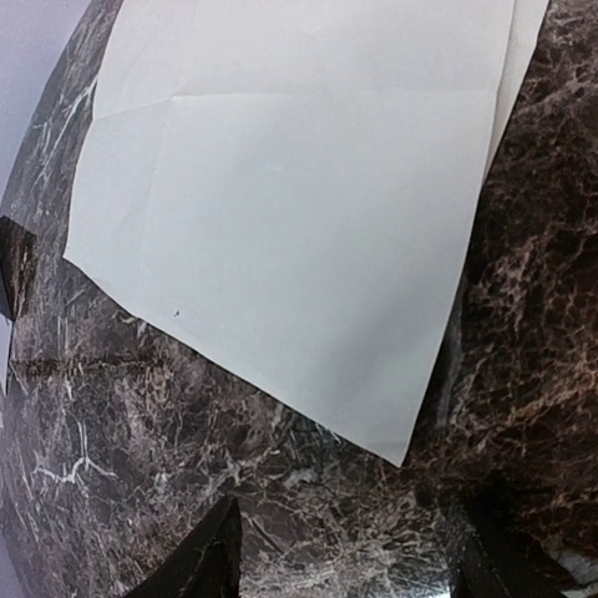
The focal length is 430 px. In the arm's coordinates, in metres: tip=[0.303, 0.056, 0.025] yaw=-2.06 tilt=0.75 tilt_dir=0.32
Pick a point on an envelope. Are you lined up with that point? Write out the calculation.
Envelope: at (285, 155)
Spot straight below the gripper: (380, 493)
Gap right in the picture ≈ -0.032 m
Gap up in the picture ≈ 0.098 m
Picture right, in the arm's axes = (cos(yaw), sin(yaw)) = (cos(-2.06), sin(-2.06)) = (-0.470, -0.883)
Picture up, in the arm's axes = (-sin(yaw), cos(yaw)) = (0.883, -0.470)
Move = gap right × picture right + gap up × picture up = -0.032 × (-0.470, -0.883) + 0.098 × (0.883, -0.470) = (0.102, -0.018) m
Goal = tip + move = (0.303, 0.056) + (0.102, -0.018) = (0.405, 0.038) m
Distance to move = √(0.102² + (-0.018)²) = 0.104 m
Lined up (within 0.02 m)? 0.104 ≥ 0.02, so no
